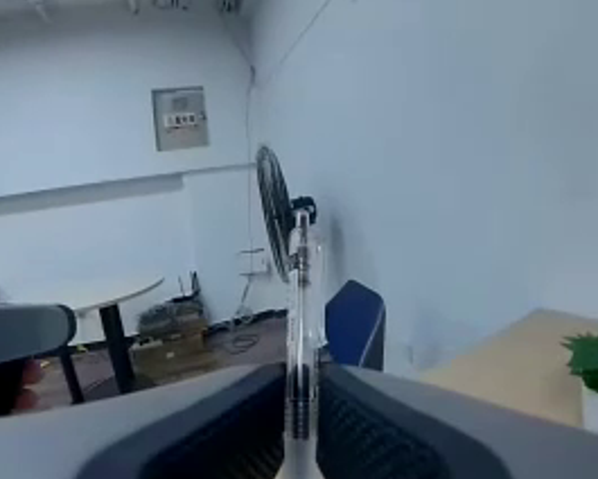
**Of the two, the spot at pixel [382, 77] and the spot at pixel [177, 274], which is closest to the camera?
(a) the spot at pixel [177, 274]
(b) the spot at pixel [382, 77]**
b

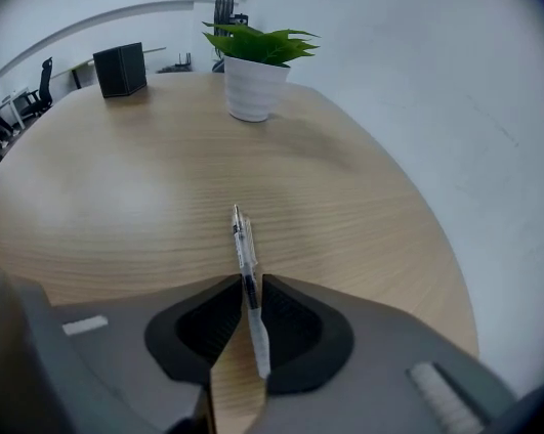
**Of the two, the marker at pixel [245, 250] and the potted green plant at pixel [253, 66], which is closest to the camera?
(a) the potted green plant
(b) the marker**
b

